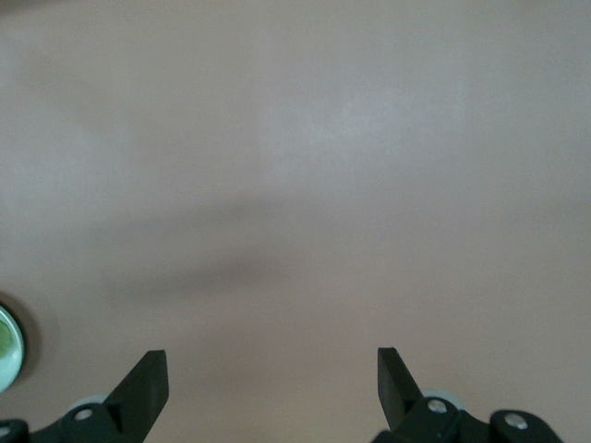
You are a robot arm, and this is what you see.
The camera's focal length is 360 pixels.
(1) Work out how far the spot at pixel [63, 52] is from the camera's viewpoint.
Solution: 21.9 in
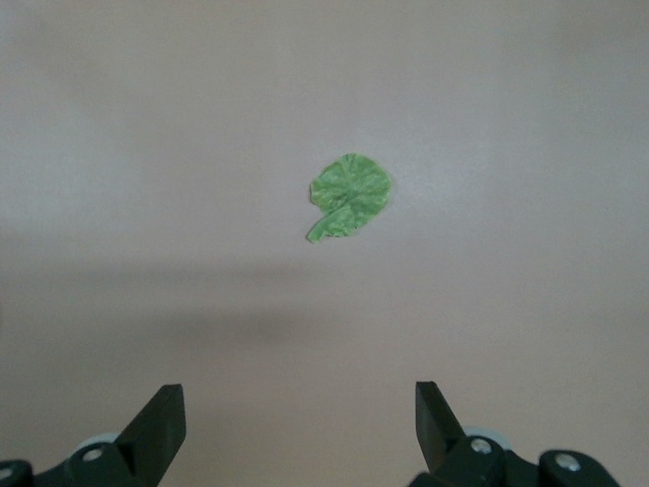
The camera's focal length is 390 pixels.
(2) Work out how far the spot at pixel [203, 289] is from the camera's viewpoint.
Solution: 23.3 in
